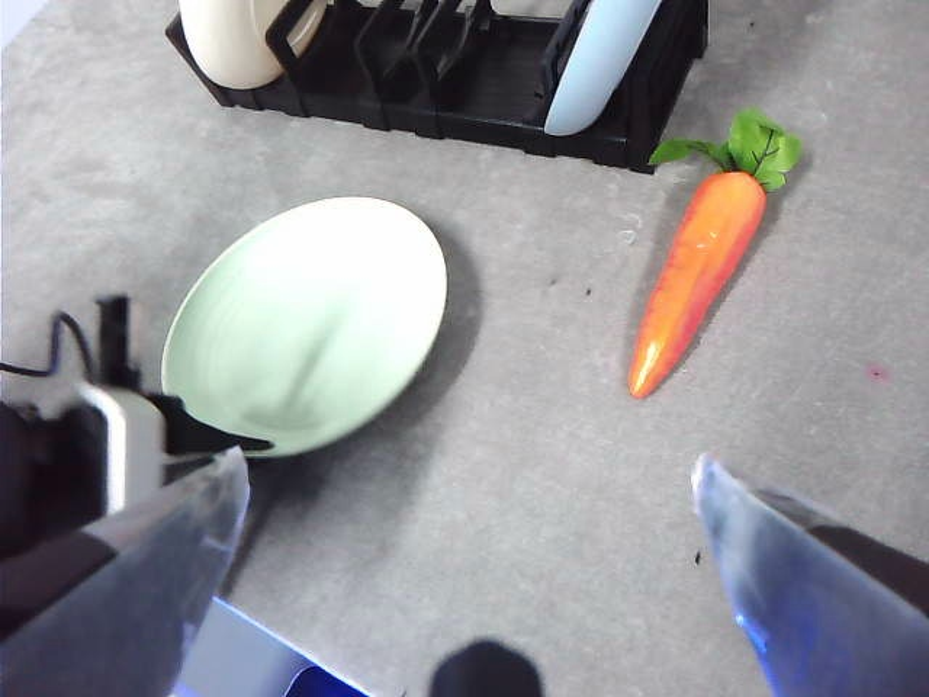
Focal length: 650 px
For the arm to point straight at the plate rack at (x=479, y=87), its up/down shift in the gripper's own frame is 7.5 cm up.
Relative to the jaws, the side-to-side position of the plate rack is 0.4 cm right.
